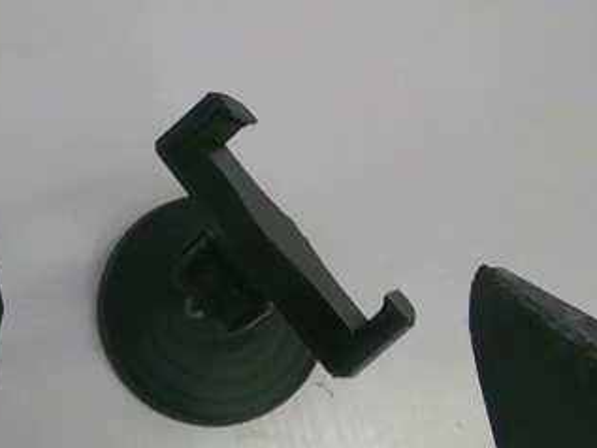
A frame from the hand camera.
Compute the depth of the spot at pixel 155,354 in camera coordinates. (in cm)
about 38.3 cm
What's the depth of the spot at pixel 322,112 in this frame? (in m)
about 0.451 m
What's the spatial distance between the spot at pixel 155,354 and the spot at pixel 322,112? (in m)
about 0.162 m
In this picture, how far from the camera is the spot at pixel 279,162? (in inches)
about 17.2 in
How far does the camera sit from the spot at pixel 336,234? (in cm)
about 43.5 cm
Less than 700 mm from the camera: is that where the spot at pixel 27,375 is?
yes
